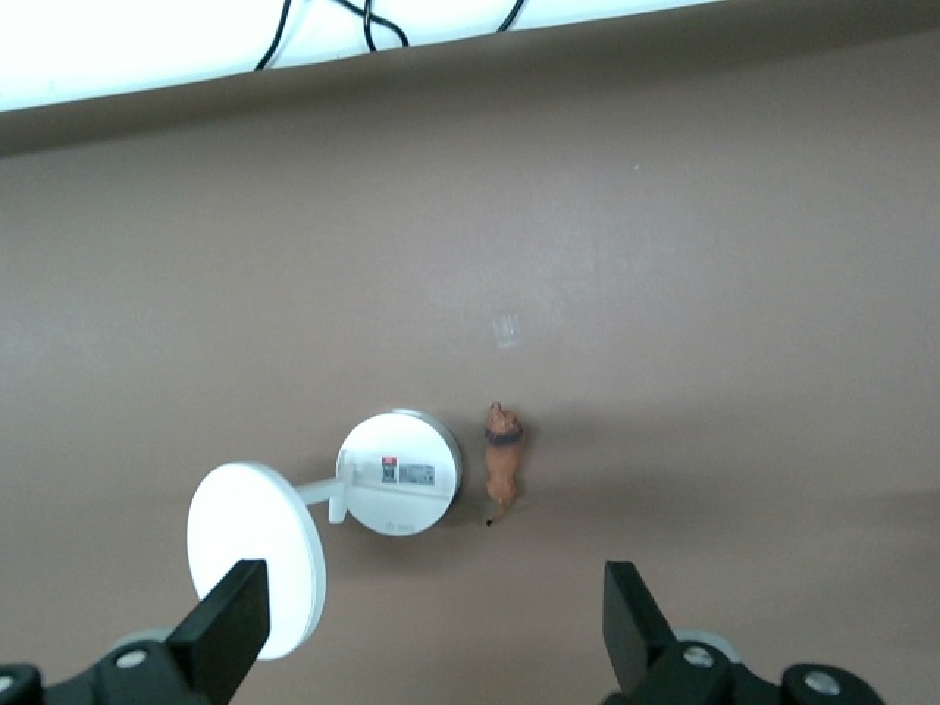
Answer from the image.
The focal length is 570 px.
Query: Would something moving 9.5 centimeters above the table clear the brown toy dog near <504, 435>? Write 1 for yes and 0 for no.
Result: 1
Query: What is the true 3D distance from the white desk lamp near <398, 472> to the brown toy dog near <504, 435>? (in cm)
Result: It's about 12.5 centimeters.
